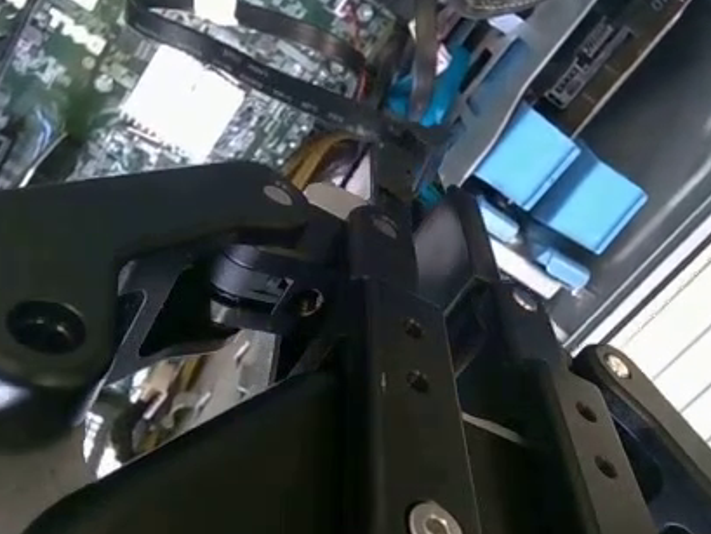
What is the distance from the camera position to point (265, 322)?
0.357ft

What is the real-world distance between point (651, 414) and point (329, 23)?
10.07 inches

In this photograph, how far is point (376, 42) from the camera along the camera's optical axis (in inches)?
12.32

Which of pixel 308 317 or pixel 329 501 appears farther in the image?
pixel 308 317

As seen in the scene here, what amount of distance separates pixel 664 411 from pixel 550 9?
0.156 m

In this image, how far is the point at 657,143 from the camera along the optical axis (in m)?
0.250

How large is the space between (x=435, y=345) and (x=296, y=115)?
0.263 meters

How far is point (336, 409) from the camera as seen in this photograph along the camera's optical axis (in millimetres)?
84

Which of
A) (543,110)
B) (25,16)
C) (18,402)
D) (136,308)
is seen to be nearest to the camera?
(18,402)

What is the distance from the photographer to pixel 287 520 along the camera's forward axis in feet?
0.225

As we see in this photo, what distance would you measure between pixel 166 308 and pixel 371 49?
0.784ft

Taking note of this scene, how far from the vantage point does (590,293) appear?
23.8cm

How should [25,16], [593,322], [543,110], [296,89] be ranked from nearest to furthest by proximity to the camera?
[296,89], [543,110], [593,322], [25,16]

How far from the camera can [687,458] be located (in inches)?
3.84

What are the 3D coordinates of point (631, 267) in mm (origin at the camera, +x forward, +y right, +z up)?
(227, 93, 0)

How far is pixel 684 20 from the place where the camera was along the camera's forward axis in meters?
0.273

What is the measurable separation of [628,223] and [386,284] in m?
0.168

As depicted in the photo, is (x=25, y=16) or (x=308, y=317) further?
(x=25, y=16)

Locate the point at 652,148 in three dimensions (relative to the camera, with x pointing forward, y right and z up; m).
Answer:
(0.251, 0.112, 0.045)

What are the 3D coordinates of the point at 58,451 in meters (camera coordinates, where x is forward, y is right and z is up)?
(0.070, -0.029, -0.018)

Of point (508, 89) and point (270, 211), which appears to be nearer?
point (270, 211)

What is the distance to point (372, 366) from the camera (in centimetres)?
8.2

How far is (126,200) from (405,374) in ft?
0.140
